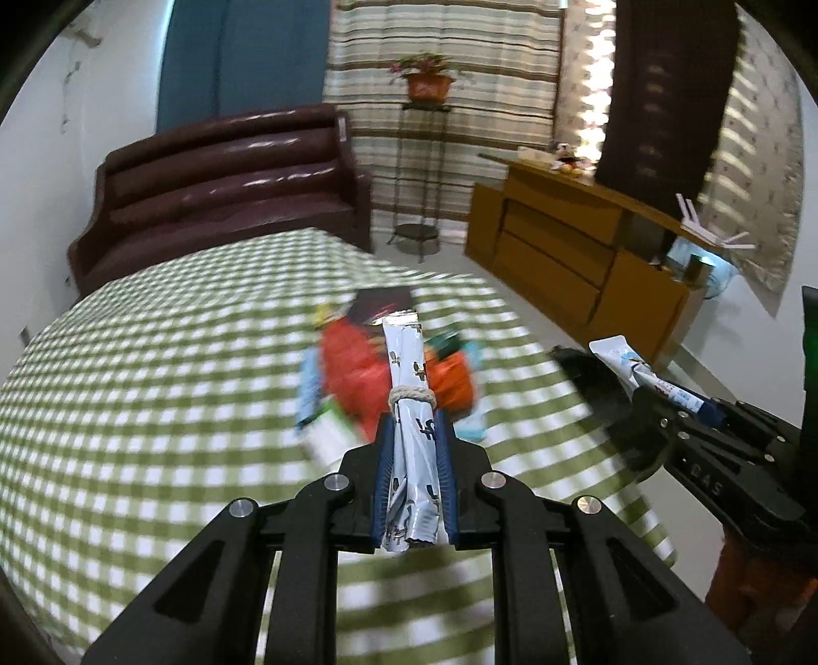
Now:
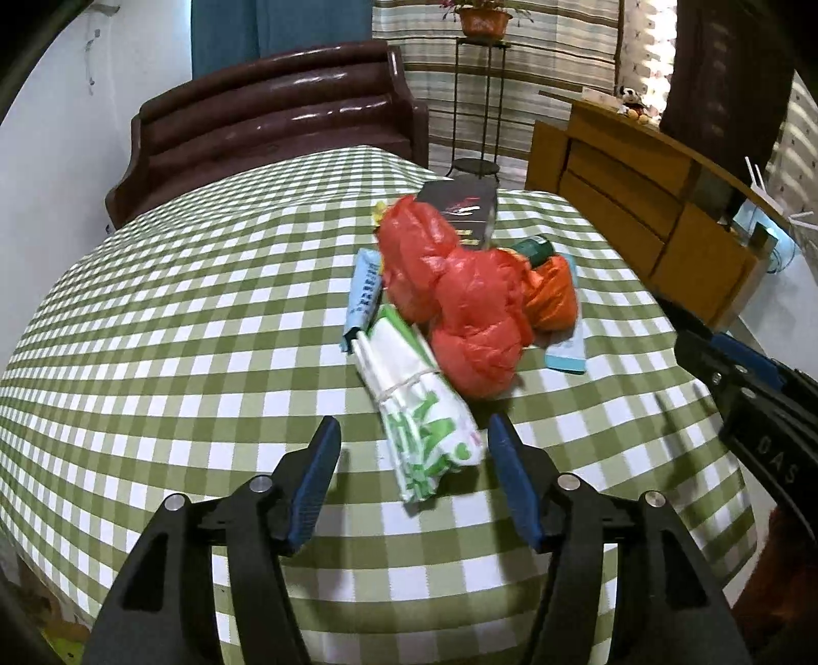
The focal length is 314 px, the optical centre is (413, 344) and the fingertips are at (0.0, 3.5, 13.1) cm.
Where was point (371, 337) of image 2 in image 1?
[313, 426]
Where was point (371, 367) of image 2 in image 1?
[318, 449]
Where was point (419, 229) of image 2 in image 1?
[347, 349]
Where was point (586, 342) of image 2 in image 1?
[486, 416]
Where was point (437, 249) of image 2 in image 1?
[360, 364]
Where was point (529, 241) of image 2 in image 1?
[441, 336]
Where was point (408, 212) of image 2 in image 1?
[340, 333]
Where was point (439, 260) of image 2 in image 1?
[362, 373]
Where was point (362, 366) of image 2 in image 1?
[311, 448]
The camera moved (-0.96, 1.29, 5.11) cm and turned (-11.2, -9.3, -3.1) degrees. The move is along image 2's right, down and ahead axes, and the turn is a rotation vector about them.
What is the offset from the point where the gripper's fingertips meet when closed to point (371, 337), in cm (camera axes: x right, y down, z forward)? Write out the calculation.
Match in image 1: (313, 426)
Lens distortion: too large to triangulate
Depth ≈ 14.0 cm
Right of the camera = (x − centre x) × depth ÷ focal length = (371 − 413) × 14.0 ÷ 314 = -1.9 cm
Down from the camera = (y − centre y) × depth ÷ focal length = (337 − 344) × 14.0 ÷ 314 = -0.3 cm
Offset = (right, down, depth) − fingertips = (-1.9, -0.3, 14.0) − (0.0, 3.5, 13.1) = (-1.9, -3.8, 0.9) cm
Would closing now pinch that exact spot? no
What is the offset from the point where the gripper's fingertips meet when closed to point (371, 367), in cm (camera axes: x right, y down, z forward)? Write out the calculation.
Match in image 1: (318, 449)
Lens distortion: too large to triangulate
Depth ≈ 13.1 cm
Right of the camera = (x − centre x) × depth ÷ focal length = (371 − 413) × 13.1 ÷ 314 = -1.8 cm
Down from the camera = (y − centre y) × depth ÷ focal length = (367 − 344) × 13.1 ÷ 314 = 1.0 cm
Offset = (right, down, depth) − fingertips = (-1.8, 1.0, 13.1) − (0.0, 3.5, 13.1) = (-1.8, -2.5, 0.0) cm
Would closing now pinch that exact spot? no
